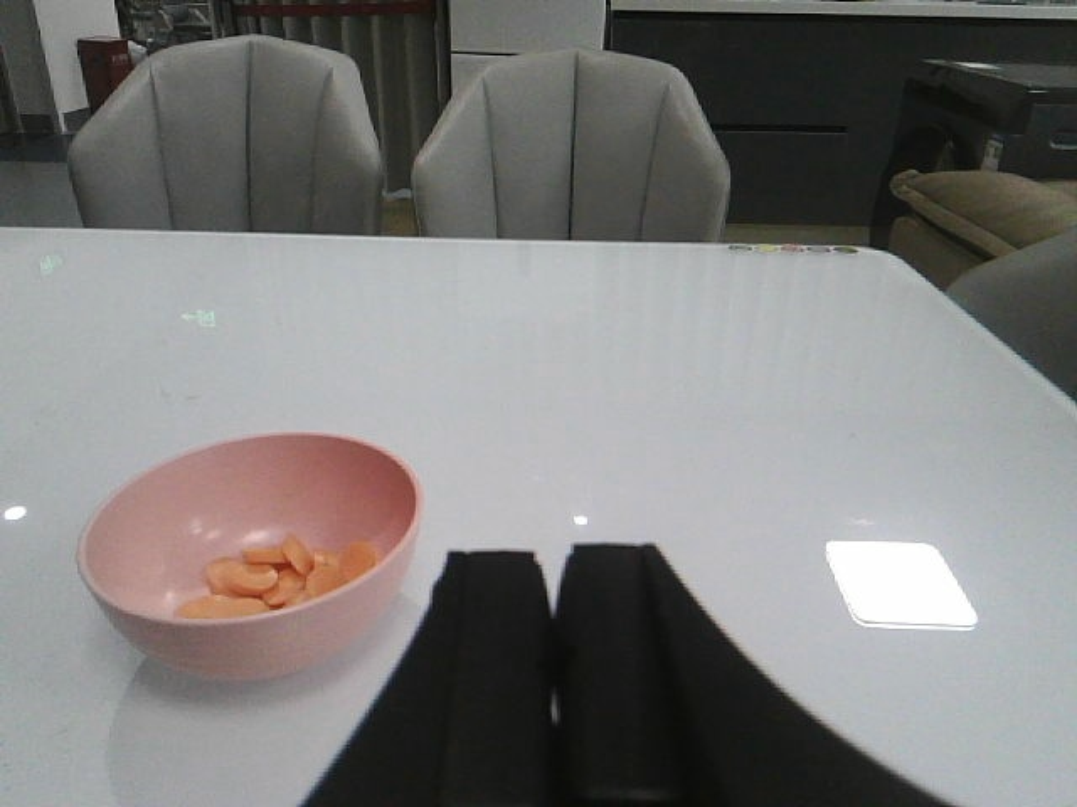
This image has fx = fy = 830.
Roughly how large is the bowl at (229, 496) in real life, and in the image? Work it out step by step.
True size ≈ 12.6 cm
Opposite edges: (78, 557), (409, 557)
Size in pixels = 409 - 78 = 331 px
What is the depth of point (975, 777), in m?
0.305
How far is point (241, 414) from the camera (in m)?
0.545
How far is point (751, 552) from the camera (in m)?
0.422
